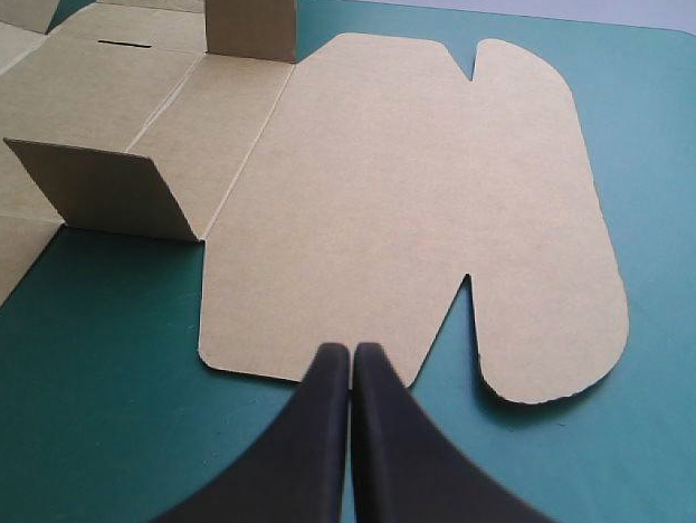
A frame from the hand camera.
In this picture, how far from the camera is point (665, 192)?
Close to 44.0 centimetres.

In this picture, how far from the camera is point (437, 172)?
Close to 44.1 centimetres.

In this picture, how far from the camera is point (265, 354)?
Close to 31.3 centimetres.

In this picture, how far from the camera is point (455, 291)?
Close to 35.4 centimetres.

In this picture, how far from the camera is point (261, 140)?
Close to 45.9 centimetres.

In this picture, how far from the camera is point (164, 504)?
Close to 25.6 centimetres.

